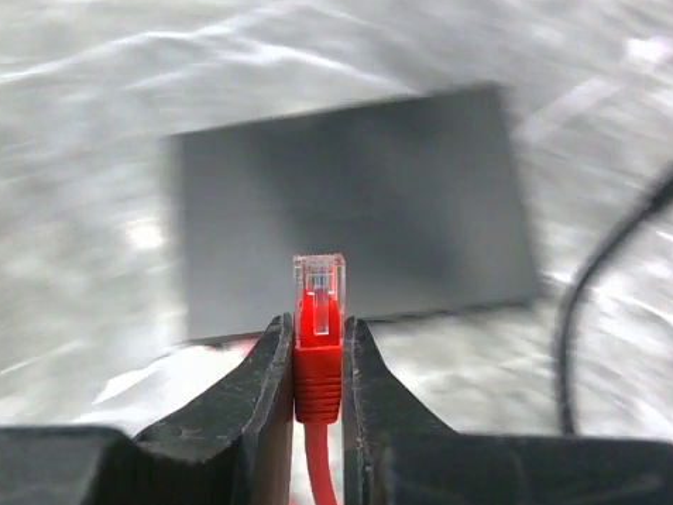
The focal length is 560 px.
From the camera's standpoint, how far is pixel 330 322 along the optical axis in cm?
12.9

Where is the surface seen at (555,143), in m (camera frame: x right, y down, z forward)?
(0.104, -0.052, 0.265)

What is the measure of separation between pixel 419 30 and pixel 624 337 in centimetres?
18.0

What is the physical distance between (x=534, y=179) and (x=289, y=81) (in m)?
0.133

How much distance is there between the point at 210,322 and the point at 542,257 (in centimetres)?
15.1

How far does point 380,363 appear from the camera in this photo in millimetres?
108

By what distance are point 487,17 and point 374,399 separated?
0.835ft

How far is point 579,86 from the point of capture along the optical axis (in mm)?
270

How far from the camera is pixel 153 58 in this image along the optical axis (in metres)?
0.307

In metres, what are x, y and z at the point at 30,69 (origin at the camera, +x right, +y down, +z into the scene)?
(-0.174, -0.104, 0.316)

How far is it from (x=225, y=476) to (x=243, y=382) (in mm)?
41

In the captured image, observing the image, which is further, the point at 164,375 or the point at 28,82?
the point at 28,82

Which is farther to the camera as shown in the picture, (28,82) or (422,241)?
(28,82)

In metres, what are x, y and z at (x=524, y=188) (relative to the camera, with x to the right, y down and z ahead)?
(0.080, -0.027, 0.236)

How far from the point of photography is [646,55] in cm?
27.0

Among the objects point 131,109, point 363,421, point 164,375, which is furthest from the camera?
point 131,109

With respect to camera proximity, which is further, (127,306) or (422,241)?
(127,306)

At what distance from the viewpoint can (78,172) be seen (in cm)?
29.5

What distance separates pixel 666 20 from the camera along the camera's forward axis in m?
0.273

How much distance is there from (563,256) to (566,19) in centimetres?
12.4

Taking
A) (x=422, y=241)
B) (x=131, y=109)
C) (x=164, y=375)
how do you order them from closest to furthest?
(x=422, y=241) → (x=164, y=375) → (x=131, y=109)

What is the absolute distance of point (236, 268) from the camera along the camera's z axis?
0.243 m

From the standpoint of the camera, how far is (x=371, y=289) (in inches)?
9.19
